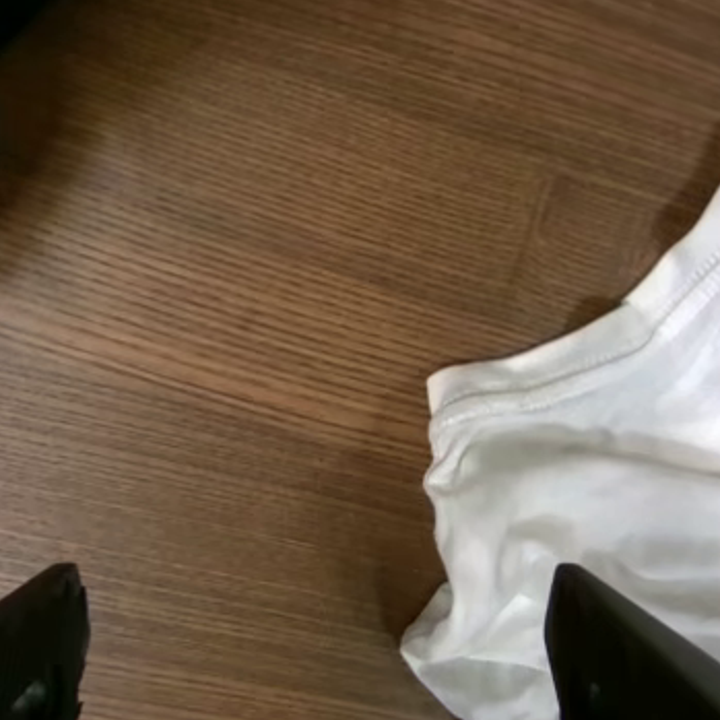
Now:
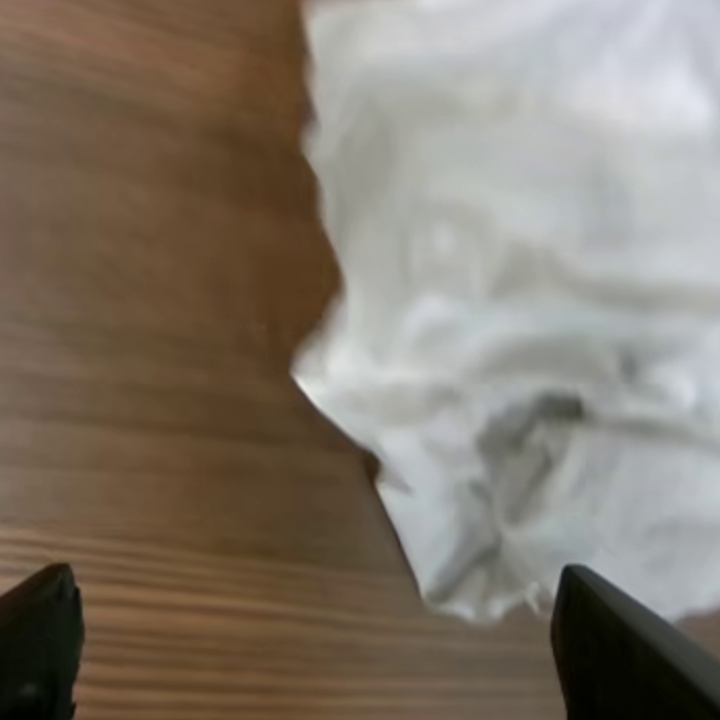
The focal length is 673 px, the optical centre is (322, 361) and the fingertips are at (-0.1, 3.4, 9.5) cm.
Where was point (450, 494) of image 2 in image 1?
out of view
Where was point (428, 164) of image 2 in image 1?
[519, 492]
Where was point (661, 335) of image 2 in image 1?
out of view
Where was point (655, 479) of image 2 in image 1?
out of view
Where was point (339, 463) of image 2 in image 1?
out of view
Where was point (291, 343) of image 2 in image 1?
[401, 625]
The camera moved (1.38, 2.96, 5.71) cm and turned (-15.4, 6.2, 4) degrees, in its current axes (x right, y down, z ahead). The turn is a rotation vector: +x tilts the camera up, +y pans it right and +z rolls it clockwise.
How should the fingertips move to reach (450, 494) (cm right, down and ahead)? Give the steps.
Same point in image 1: out of view, so can't triangulate
Depth by eye ≈ 21.2 cm
Right of the camera = (x - centre x) × depth / focal length = (450 - 322) × 21.2 / 673 = 4.0 cm
Down from the camera = (y - centre y) × depth / focal length = (494 - 361) × 21.2 / 673 = 4.2 cm
Offset = (right, down, depth) - fingertips = (4.0, 4.2, 21.2) - (-0.1, 3.4, 9.5) = (4.1, 0.8, 11.7) cm
Is that point where the fingertips would close? no
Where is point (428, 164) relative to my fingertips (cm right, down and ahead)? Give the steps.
Same point in image 1: (519, 492)
Lens distortion: small
With the camera's turn undone = (519, 492) rotated by (15.4, -6.2, -4) degrees = (442, 297)
Parallax in y = 297 - 164 = 133 px
Pixels from centre = 297 - 361 = -64 px
Depth = (focal length × move down - pixels from centre × move ahead) / parallax = (673 × 2.96 - (-64) × 5.71) / 133 = (1992.08 - (-365.44)) / 133 = 2357.52 / 133 = 17.7 cm
Right of the camera = (x - centre x) × depth / focal length = (428 - 322) × 17.7 / 673 = 2.8 cm
Down from the camera = (y - centre y) × depth / focal length = (164 - 361) × 17.7 / 673 = -5.2 cm
Offset = (right, down, depth) - fingertips = (2.8, -5.2, 17.7) - (-0.1, 3.4, 9.5) = (2.9, -8.6, 8.2) cm
Is that point where the fingertips would close? no
